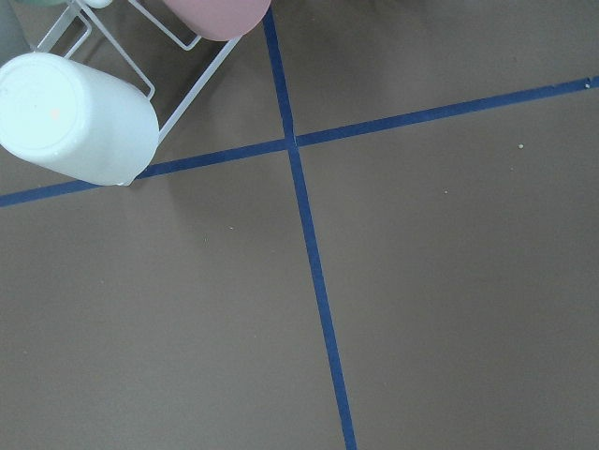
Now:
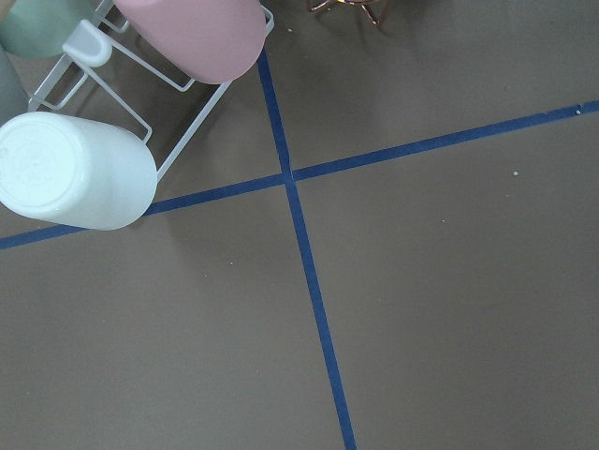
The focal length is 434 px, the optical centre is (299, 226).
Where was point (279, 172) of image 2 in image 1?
[282, 137]
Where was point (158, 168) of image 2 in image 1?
[160, 127]
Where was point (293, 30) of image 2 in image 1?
out of view
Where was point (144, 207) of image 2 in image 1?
[145, 163]
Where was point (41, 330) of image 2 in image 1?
[39, 288]
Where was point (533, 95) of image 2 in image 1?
[542, 67]
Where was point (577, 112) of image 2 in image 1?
[587, 86]
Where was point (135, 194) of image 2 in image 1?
[136, 147]
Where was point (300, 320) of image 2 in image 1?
[299, 286]
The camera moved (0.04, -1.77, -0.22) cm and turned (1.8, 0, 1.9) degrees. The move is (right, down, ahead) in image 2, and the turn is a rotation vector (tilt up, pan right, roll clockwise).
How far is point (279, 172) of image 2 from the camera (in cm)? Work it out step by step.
In image 1: (282, 137)
Lens distortion: small
With the camera's turn undone = (282, 137) rotated by (-1.8, 0, -1.9) degrees = (279, 152)
Disparity in y = 152 − 172 = -20 px
Pixels from centre = 152 − 226 = -74 px
Depth = (focal length × move down − pixels from centre × move ahead) ÷ disparity = (434 × (-1.77) − (-74) × (-0.22)) ÷ (-20) = (-768.18 − 16.28) ÷ (-20) = -784.46 ÷ (-20) = 39.2 cm
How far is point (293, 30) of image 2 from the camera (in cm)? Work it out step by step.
In image 1: out of view, so can't triangulate
Depth by eye ≈ 38.2 cm
